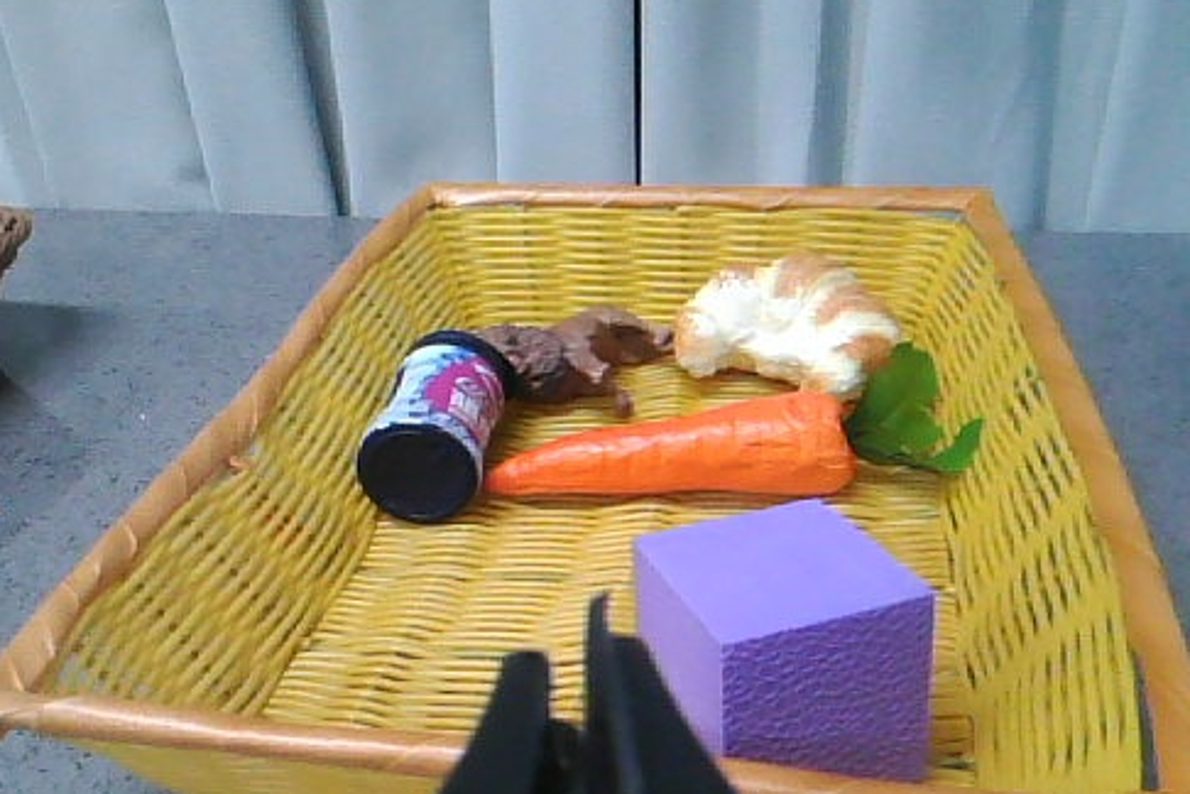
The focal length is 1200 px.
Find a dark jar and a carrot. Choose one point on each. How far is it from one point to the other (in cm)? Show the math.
Dark jar: at (434, 427), depth ≈ 43.9 cm
Carrot: at (672, 449), depth ≈ 45.8 cm
Gap in the image plane ≈ 8.9 cm
Depth gap = 45.8 - 43.9 = 1.9 cm
Straight-line distance = √(gap in the image plane² + depth gap²) = √(8.9² + 1.9²) = 9.1 cm
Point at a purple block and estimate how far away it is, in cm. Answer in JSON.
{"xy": [787, 648], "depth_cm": 29.2}
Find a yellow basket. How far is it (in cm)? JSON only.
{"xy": [397, 753], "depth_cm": 26.9}
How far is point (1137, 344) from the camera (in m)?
0.581
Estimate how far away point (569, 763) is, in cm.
9.5
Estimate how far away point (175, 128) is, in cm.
77.0
